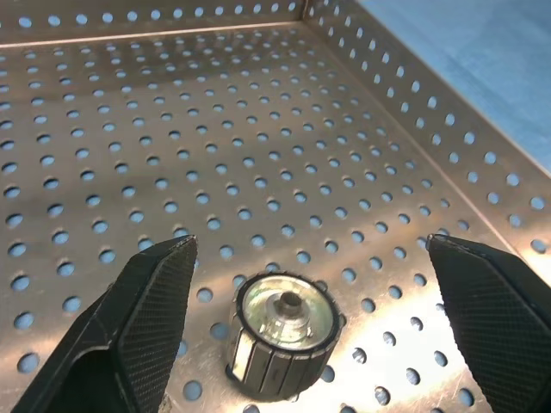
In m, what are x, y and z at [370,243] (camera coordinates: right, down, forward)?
(0.054, 0.021, 0.185)

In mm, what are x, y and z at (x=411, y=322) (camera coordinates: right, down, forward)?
(67, 56, 162)

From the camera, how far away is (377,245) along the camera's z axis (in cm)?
18.6

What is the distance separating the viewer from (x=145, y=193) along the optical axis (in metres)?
0.179

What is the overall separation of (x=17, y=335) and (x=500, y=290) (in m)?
0.162

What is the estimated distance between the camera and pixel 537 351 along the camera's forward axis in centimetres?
6.4

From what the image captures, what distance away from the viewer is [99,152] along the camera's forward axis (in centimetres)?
19.0

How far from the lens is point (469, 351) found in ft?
0.265

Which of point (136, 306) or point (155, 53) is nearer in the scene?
point (136, 306)

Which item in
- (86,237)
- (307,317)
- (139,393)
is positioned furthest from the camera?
(86,237)

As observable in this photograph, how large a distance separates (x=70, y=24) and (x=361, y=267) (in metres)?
0.248

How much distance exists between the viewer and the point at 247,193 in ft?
0.626

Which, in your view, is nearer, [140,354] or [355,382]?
[140,354]

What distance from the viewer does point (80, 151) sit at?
191mm

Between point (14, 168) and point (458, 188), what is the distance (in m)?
0.262

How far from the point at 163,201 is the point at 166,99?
84 mm

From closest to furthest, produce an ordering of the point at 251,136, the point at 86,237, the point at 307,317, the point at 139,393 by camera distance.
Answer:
the point at 139,393
the point at 307,317
the point at 86,237
the point at 251,136

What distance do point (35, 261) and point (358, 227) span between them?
0.159m

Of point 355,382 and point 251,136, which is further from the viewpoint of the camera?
point 251,136

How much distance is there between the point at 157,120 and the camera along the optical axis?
0.697ft

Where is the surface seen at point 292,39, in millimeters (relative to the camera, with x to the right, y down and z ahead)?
(17, -142, 291)

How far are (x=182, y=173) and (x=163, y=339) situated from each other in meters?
0.128

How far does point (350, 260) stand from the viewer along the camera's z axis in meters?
0.177
